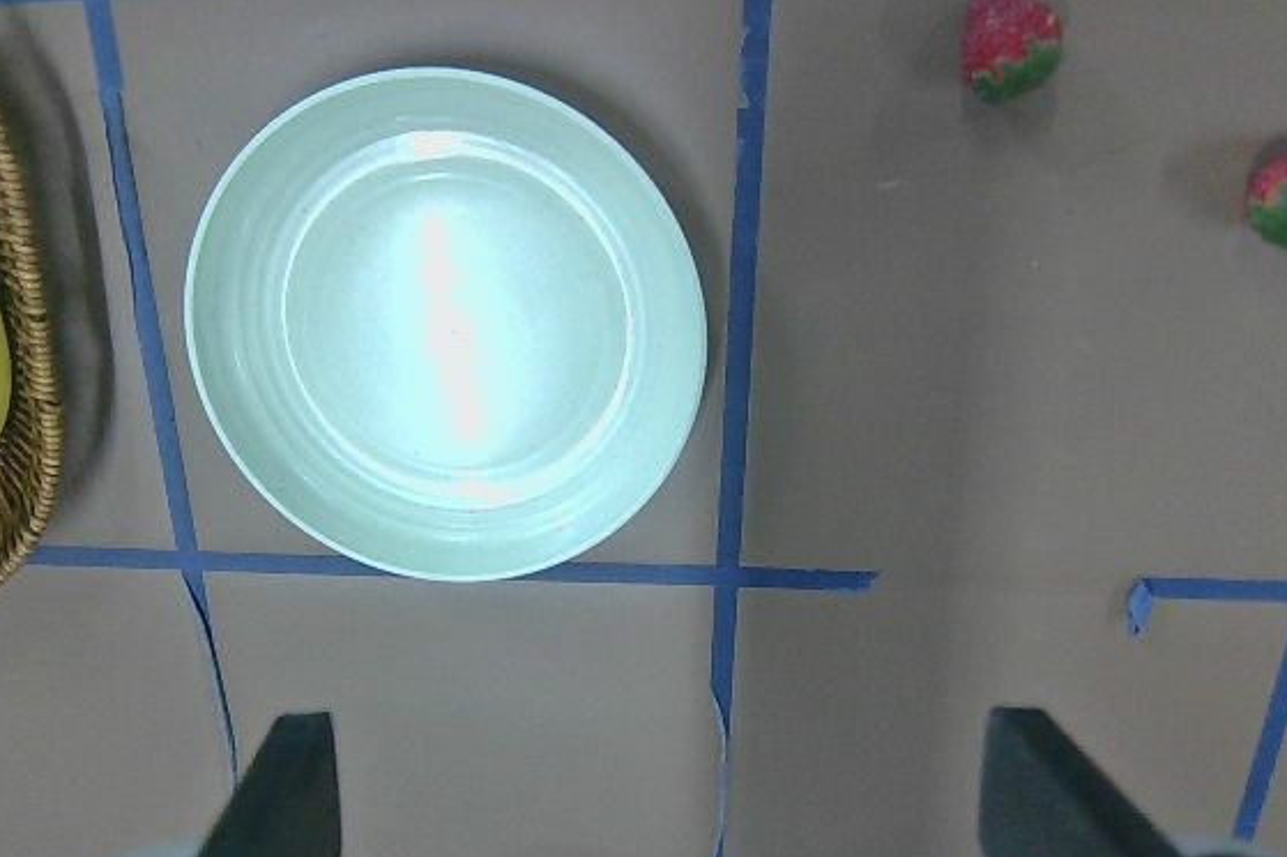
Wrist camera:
If the wrist turned the camera toward the plate at x=447, y=309, would it be turning left or right? Return JSON.
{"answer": "left"}

If told to leave out the wider object, which of the plate at x=447, y=309 or the red strawberry at x=1014, y=33 would you keep? Return JSON.
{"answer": "the red strawberry"}

If only a small patch of counter is free, is the plate at x=447, y=309 the worse one to put there rather than the red strawberry at x=1014, y=33? Return JSON.
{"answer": "yes"}

